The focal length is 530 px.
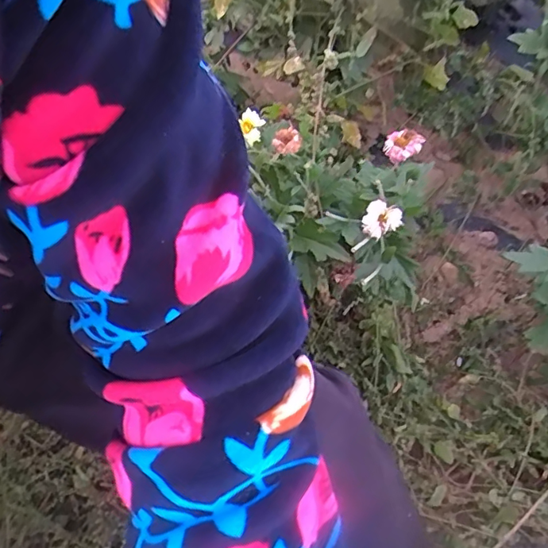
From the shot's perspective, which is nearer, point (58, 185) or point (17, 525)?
point (58, 185)

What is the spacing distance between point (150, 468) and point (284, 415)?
5.2 cm

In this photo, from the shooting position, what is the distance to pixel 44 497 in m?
0.572

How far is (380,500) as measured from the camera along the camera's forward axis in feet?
0.908

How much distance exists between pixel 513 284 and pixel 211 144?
626 mm

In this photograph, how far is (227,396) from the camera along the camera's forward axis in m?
0.193

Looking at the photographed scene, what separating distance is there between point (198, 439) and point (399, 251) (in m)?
0.320

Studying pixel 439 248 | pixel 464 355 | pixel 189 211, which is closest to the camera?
pixel 189 211

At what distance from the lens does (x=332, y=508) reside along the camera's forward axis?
8.87 inches

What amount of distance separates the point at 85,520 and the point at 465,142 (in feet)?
2.368

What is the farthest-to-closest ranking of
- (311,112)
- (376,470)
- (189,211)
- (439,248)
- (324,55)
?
1. (439,248)
2. (311,112)
3. (324,55)
4. (376,470)
5. (189,211)

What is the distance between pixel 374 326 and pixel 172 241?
463mm

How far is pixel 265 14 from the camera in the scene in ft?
1.809

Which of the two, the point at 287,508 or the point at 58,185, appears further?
the point at 287,508

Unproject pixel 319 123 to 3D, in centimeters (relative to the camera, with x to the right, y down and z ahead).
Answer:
(4.1, -13.7, 48.2)

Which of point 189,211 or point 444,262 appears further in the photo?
point 444,262

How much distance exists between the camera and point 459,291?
736 mm

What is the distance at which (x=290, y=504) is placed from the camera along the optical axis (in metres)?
0.196

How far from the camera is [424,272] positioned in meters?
0.751

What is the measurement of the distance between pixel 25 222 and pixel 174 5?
0.259 feet

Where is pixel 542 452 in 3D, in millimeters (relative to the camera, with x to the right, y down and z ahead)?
(300, 199, 592)

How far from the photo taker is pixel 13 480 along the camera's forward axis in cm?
59.0

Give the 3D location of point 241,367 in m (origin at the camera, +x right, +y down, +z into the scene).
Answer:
(-0.012, 0.034, 0.194)
